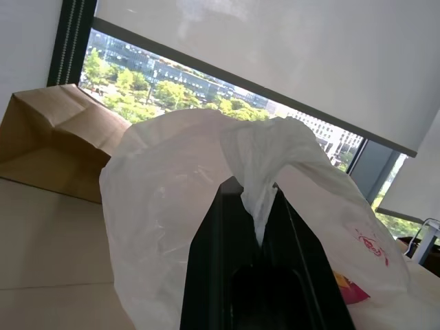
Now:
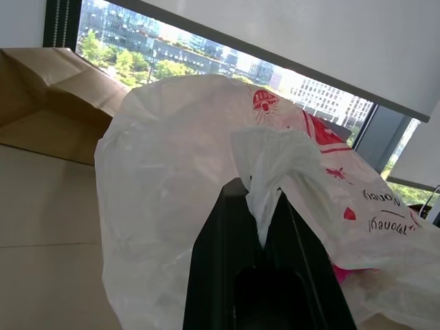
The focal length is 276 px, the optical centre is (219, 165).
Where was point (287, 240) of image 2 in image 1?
on the gripper
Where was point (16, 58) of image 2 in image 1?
[26, 102]
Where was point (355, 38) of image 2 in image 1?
[346, 77]
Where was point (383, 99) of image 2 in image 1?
[373, 134]
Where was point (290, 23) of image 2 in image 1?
[285, 62]
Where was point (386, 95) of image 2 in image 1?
[375, 131]
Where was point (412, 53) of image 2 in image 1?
[399, 93]
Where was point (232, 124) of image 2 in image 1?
hidden
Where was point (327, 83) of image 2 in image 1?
[319, 118]
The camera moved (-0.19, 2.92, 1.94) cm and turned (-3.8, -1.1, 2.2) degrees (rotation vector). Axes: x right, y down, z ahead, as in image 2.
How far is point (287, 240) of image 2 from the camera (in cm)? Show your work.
In image 1: it moves with the camera, so can't triangulate
Depth by eye ≈ 6.4 cm
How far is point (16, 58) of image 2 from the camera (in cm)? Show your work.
In image 1: (26, 102)
Lens distortion: small
With the camera's turn undone = (26, 102) rotated by (3.8, 1.1, -2.2) degrees = (28, 91)
Parallax in y = 91 - 58 = 33 px
Pixels from centre = 91 - 165 = -74 px
Depth = (focal length · move down - pixels from centre · move ahead) / parallax = (276 · 2.92 - (-74) · 1.94) / 33 = (805.92 - (-143.56)) / 33 = 949.48 / 33 = 28.8 cm
